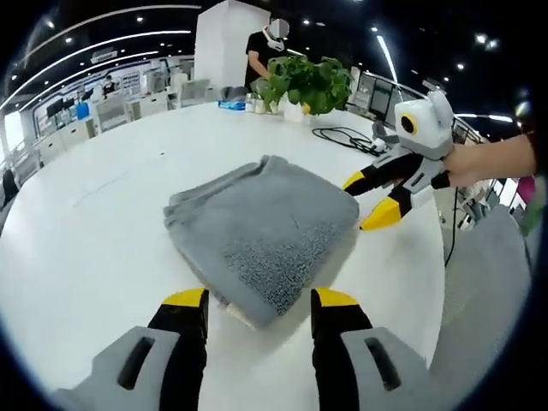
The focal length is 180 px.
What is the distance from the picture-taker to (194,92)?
83.04 inches

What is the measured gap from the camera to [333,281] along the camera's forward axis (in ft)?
0.563

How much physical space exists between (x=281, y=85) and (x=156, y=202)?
1.841 ft

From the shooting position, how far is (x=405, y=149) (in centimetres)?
19.4

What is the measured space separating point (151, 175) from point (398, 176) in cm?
41.5

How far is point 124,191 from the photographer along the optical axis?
0.242 metres

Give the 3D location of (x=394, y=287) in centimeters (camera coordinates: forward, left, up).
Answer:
(16.5, -15.3, -9.5)

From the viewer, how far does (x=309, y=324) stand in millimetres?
135

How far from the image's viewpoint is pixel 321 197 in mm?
201

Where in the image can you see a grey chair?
(488, 282)

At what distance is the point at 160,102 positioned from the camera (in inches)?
74.06

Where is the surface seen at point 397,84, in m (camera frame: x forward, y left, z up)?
(3.672, -4.247, 4.056)

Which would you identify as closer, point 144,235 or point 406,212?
point 406,212

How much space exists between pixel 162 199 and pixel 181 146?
0.207m

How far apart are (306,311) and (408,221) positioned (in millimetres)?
267

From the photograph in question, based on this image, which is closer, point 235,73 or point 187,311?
point 187,311

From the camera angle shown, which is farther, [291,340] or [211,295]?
[211,295]

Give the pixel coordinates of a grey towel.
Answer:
(257,231)

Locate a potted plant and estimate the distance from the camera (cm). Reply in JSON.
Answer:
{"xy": [304, 81], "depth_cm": 50.5}

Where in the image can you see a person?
(265, 47)

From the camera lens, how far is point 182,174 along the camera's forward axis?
0.293 meters

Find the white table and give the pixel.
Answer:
[77,240]
